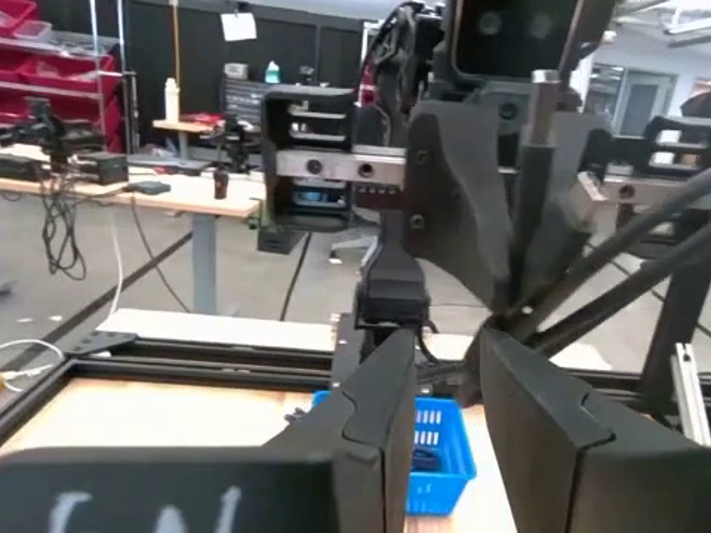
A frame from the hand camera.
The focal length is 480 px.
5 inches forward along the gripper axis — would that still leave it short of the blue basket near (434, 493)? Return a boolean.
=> true
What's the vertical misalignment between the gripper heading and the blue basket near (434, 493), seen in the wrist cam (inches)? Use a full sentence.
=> To line the gripper up with the blue basket near (434, 493) in its own frame, it must move 10.6 inches down.
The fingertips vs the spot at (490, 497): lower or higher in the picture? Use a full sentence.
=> In the picture, the fingertips appear higher than the spot at (490, 497).
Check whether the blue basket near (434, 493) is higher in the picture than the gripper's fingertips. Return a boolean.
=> False.
